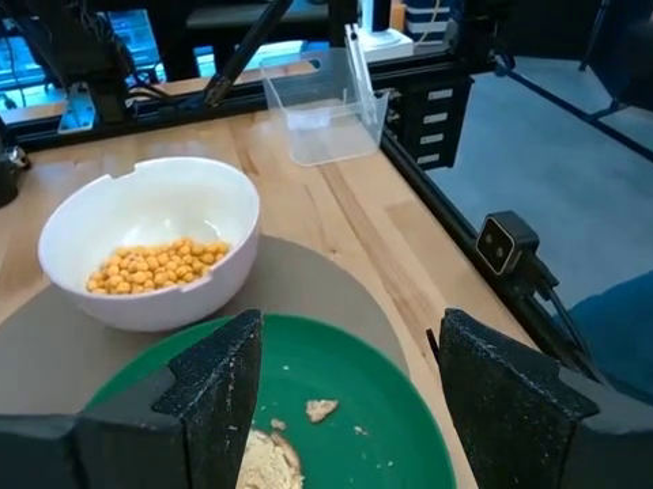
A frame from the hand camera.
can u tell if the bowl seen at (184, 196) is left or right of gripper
Confirmed: left.
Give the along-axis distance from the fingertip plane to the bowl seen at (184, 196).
33.9 cm ahead.
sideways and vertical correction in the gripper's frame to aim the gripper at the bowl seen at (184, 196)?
Move the gripper 13.3 cm left and 4.6 cm down.
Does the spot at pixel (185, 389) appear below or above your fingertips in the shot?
In the shot, the spot at pixel (185, 389) is below the fingertips.
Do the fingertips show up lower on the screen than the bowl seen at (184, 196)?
Yes.
